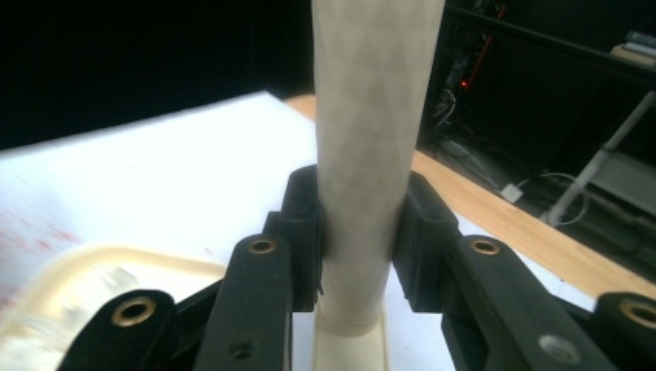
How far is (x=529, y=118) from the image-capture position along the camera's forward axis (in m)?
1.499

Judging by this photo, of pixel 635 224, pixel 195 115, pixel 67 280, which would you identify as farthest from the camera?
pixel 635 224

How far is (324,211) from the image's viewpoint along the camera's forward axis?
0.088 meters

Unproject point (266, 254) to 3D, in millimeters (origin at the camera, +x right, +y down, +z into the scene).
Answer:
(-13, 14, 70)

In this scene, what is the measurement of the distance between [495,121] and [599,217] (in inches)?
25.68

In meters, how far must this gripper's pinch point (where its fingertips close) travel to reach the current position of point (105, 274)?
0.191

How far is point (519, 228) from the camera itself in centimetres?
35.2

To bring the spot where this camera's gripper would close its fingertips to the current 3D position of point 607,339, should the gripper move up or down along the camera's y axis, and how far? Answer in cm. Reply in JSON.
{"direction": "down", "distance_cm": 2.0}

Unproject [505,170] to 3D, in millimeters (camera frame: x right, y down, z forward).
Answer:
(885, -72, 1669)

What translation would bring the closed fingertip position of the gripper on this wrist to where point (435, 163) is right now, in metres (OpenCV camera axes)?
(0.128, -0.035, 0.315)

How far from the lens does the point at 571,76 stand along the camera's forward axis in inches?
51.74

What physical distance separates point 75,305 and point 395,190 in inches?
8.40

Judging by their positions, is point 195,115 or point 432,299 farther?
point 195,115

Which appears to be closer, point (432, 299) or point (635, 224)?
point (432, 299)

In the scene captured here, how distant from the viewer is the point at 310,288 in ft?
0.267

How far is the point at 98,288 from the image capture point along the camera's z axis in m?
0.207

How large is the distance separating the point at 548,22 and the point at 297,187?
6.053 feet

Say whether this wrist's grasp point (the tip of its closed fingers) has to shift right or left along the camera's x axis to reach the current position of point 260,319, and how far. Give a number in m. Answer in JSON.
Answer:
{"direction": "left", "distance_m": 0.019}

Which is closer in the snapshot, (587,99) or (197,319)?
(197,319)

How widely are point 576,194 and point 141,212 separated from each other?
155.5cm

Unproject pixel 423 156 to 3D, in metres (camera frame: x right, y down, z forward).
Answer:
(0.124, -0.037, 0.436)

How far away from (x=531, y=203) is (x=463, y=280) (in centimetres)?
171.2

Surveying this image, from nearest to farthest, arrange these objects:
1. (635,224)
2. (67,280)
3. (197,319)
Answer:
(197,319) < (67,280) < (635,224)

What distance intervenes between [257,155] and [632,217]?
183.3 cm

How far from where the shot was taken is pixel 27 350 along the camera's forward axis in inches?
6.91

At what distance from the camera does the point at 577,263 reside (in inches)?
12.74

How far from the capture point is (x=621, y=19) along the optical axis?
4.133 ft
